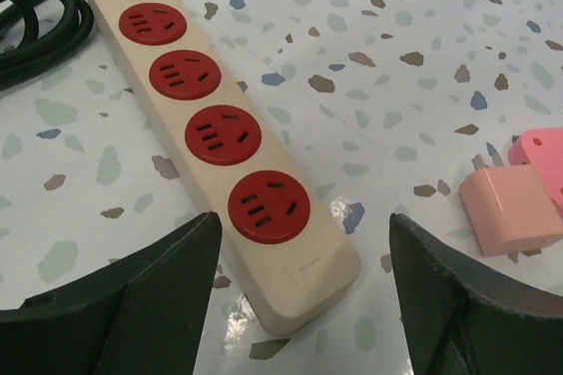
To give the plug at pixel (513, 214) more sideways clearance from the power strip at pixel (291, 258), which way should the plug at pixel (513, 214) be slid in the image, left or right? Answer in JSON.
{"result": "right"}
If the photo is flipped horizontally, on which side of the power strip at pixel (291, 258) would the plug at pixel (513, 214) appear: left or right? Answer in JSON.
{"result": "left"}
